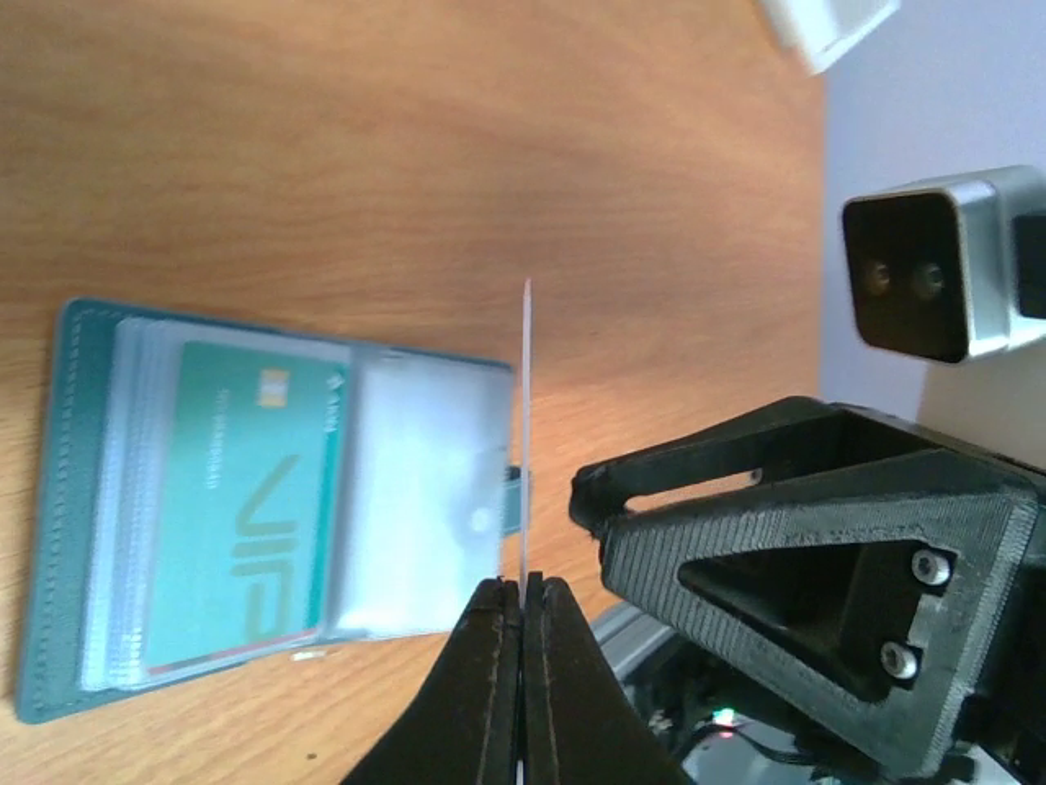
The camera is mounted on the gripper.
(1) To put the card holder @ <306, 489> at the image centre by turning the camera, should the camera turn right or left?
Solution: Left.
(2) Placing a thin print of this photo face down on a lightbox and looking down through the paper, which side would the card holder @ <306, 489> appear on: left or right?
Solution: Right.
